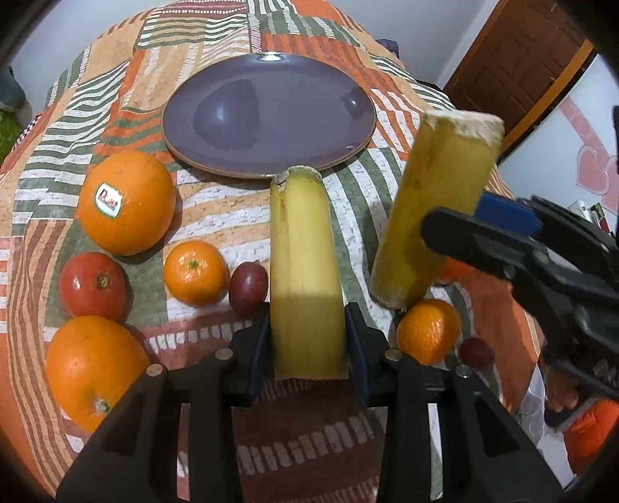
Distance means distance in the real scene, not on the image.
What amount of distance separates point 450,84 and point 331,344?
2.32 metres

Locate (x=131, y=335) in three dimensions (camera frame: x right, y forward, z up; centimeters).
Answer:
(-9.0, 8.8, -4.3)

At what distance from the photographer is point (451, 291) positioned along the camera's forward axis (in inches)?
5.70

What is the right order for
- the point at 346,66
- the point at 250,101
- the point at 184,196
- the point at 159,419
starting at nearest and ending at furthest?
the point at 159,419
the point at 184,196
the point at 250,101
the point at 346,66

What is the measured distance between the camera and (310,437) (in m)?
0.09

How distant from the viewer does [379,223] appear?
15.3cm

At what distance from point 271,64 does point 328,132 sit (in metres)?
0.12

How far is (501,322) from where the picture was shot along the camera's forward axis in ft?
0.48

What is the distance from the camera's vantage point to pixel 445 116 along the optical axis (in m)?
0.07

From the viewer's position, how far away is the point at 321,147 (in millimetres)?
171

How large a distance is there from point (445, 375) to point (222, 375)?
7.6 cm

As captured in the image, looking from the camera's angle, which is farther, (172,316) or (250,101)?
(250,101)

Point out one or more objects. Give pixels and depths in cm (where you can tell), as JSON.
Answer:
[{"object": "tomato", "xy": [93, 284]}, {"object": "patchwork tablecloth", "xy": [216, 216], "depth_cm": 14.0}, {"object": "mandarin", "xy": [195, 271], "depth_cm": 10.3}, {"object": "purple plate", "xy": [267, 112], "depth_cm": 18.4}, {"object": "grape", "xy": [247, 286], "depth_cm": 11.2}]

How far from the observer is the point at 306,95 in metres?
0.20

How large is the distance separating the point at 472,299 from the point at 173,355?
7.86 inches

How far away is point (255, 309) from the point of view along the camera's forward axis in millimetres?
113

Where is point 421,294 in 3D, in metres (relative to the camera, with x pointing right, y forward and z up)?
(0.061, 0.119, -0.025)

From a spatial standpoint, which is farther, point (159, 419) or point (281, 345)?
point (281, 345)
